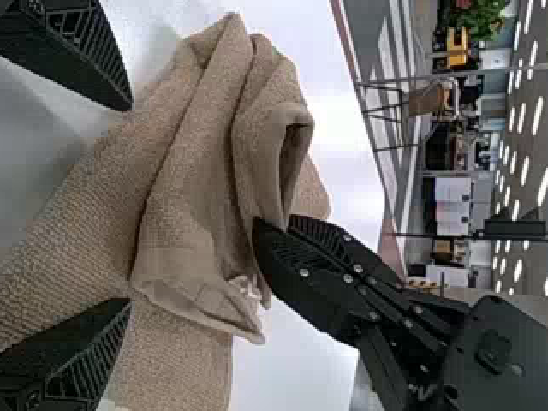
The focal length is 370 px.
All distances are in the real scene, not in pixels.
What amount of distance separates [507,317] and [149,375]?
0.188m

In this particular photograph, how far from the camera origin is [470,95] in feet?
26.430

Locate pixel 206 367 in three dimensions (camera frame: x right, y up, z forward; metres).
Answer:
(-0.042, -0.101, 0.231)

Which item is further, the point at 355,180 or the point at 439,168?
the point at 439,168

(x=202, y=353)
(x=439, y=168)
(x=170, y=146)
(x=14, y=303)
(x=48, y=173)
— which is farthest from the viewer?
(x=439, y=168)

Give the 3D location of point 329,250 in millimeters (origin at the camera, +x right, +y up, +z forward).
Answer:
(33, -27, 220)

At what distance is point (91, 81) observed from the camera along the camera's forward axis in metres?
0.154

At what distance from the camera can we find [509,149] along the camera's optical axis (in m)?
7.863

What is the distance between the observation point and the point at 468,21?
789.4cm

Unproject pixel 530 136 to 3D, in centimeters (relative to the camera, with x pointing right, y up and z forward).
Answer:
(537.5, 146.0, 763.3)

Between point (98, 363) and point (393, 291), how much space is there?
14.9cm

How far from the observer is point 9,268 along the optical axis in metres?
0.147

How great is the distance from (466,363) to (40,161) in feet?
0.688

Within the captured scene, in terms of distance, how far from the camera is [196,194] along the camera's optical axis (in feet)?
0.664

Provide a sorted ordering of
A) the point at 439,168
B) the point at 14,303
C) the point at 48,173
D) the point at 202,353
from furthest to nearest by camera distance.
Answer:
the point at 439,168, the point at 202,353, the point at 48,173, the point at 14,303

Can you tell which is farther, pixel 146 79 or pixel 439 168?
pixel 439 168

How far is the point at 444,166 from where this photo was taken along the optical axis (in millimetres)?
7694

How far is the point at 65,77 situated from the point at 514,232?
5.515m

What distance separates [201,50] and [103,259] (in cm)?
14.3

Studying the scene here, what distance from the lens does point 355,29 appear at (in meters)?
3.278

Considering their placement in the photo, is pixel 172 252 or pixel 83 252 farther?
pixel 172 252

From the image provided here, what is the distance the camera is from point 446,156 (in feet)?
25.142

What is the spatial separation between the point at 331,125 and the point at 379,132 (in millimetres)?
3923
